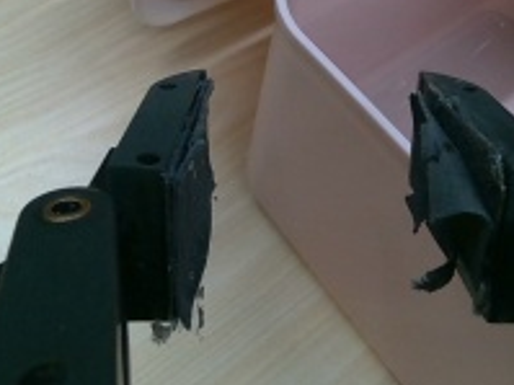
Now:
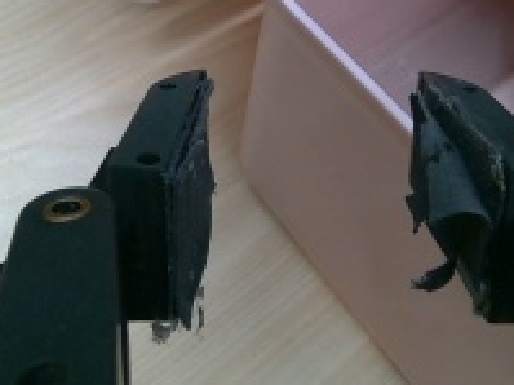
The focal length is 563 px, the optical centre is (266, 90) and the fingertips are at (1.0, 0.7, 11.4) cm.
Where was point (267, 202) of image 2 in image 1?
[271, 217]
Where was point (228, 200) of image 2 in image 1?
[234, 214]
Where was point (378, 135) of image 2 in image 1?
[376, 153]
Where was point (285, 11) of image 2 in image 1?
[290, 37]
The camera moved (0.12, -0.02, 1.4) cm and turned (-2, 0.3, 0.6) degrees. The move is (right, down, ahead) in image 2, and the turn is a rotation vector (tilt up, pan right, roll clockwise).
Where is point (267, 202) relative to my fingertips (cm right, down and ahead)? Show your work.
Same point in image 1: (271, 217)
Lens distortion: small
Without the rotation = (271, 217) rotated by (2, -0.3, -0.6) degrees = (269, 196)
Disparity in y = 196 - 202 = -6 px, too small to triangulate
Depth: about 23.4 cm
Right of the camera = (x - centre x) * depth / focal length = (267 - 266) * 23.4 / 563 = 0.0 cm
Down from the camera = (y - centre y) * depth / focal length = (202 - 90) * 23.4 / 563 = 4.7 cm
Offset = (right, down, depth) - fingertips = (0.0, 4.7, 23.4) - (1.0, 0.7, 11.4) = (-1.0, 4.0, 12.0) cm
Between the fingers? no
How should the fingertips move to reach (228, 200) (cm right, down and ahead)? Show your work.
Same point in image 1: (234, 214)
Lens distortion: small
Without the rotation = (234, 214) rotated by (2, -0.3, -0.6) degrees = (232, 194)
Disparity in y = 194 - 200 = -6 px, too small to triangulate
Depth: about 24.3 cm
Right of the camera = (x - centre x) * depth / focal length = (228 - 266) * 24.3 / 563 = -1.6 cm
Down from the camera = (y - centre y) * depth / focal length = (200 - 90) * 24.3 / 563 = 4.7 cm
Offset = (right, down, depth) - fingertips = (-1.6, 4.7, 24.3) - (1.0, 0.7, 11.4) = (-2.6, 4.0, 12.9) cm
Between the fingers? no
